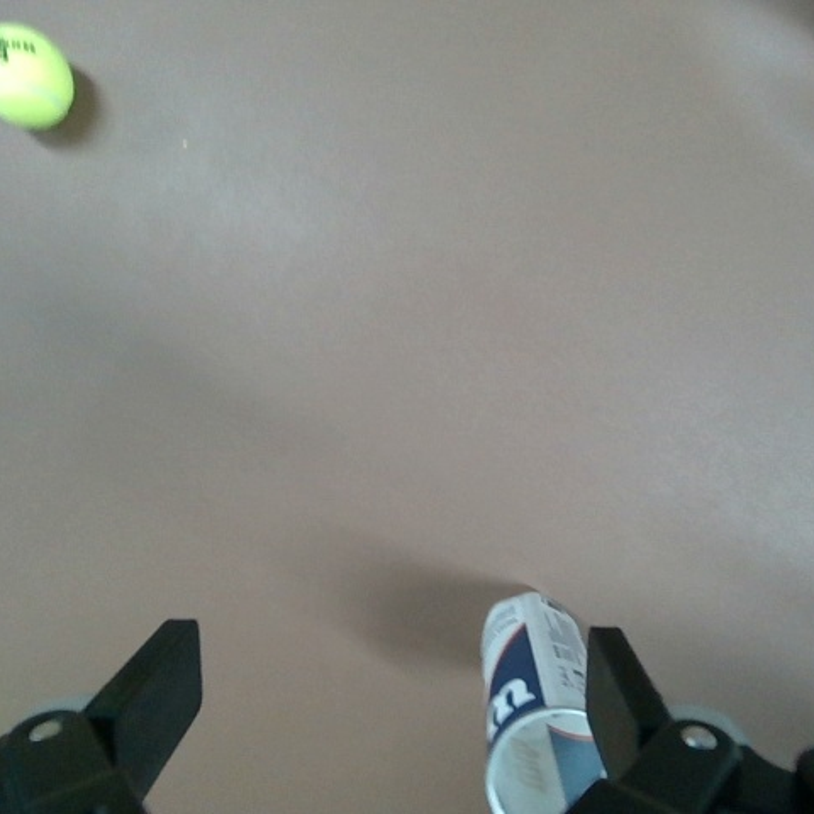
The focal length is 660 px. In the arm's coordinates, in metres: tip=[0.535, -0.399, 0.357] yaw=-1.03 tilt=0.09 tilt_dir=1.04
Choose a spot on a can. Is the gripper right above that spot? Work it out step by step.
Can: pixel (526, 719)
Spot straight below the gripper: (444, 489)
Error right in the image ≈ 0.047 m
Error up in the image ≈ -0.102 m
Image right, in the arm's axes = (cos(yaw), sin(yaw)) = (cos(-1.03), sin(-1.03)) = (0.515, -0.857)
Image up, in the arm's axes = (-sin(yaw), cos(yaw)) = (0.857, 0.515)
Move = error right * image right + error up * image up = 0.047 * (0.515, -0.857) + (-0.102) * (0.857, 0.515) = (-0.063, -0.093) m
Goal = tip + move = (0.535, -0.399) + (-0.063, -0.093) = (0.472, -0.492) m
Length of the move = sqrt((-0.063)^2 + (-0.093)^2) = 0.112 m
Lined up (within 0.02 m)? 0.112 >= 0.02, so no
